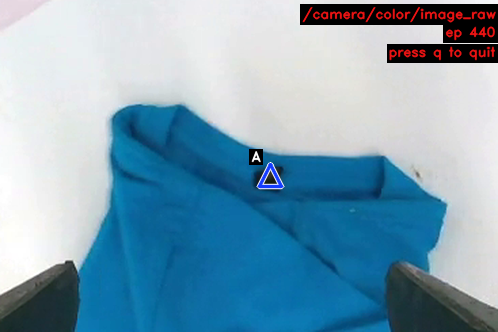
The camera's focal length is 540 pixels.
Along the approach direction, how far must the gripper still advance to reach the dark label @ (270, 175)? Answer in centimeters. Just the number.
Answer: 16
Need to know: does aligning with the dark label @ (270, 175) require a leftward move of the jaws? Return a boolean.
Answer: false
